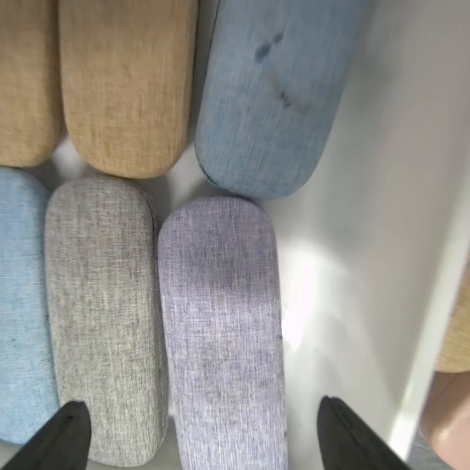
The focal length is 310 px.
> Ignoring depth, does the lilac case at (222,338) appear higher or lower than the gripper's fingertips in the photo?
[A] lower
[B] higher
B
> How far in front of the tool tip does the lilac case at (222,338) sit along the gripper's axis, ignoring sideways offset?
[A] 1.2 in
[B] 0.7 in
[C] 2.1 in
C
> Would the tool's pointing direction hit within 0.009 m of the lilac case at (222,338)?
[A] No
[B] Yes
A
